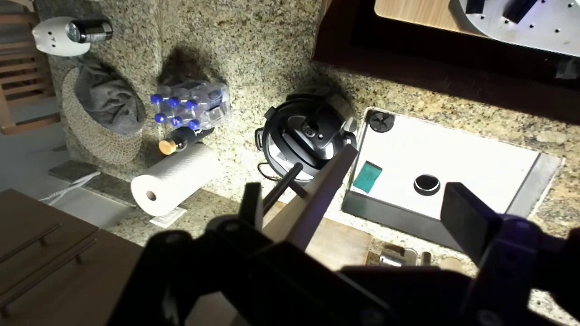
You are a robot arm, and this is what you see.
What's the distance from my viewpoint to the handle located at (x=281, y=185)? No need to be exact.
36 centimeters
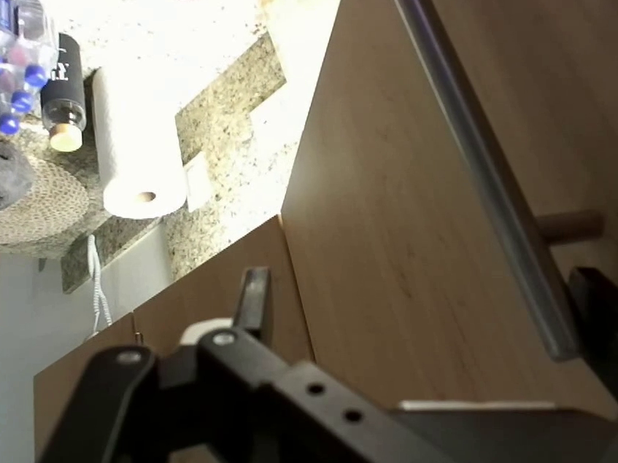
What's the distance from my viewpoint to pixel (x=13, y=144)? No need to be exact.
104 centimeters
